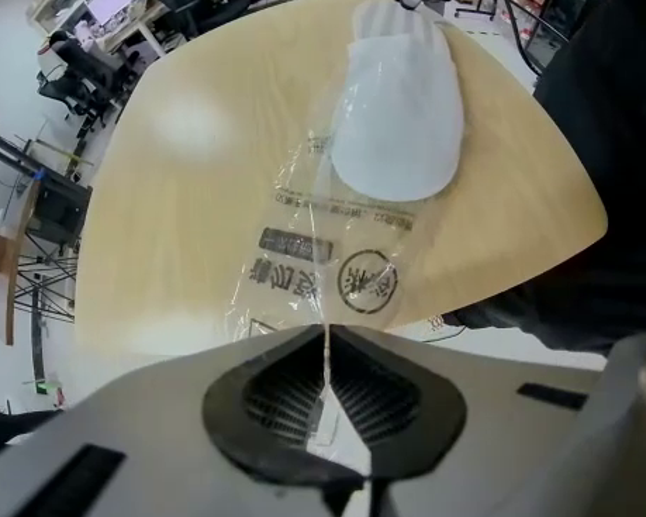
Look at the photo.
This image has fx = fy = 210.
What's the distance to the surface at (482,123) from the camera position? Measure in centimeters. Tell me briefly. About 14.5 cm from the camera.
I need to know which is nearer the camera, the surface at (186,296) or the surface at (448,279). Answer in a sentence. The surface at (448,279) is nearer the lens.
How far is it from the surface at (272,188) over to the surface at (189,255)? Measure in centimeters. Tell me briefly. Around 9.2 cm, point to point.
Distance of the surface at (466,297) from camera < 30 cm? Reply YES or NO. YES
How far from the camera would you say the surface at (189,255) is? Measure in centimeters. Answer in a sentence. Its depth is about 16.6 cm.
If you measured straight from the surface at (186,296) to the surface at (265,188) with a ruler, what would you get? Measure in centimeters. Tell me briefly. Estimated: 11.2 cm.
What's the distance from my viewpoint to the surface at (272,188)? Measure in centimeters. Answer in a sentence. Its depth is about 16.5 cm.
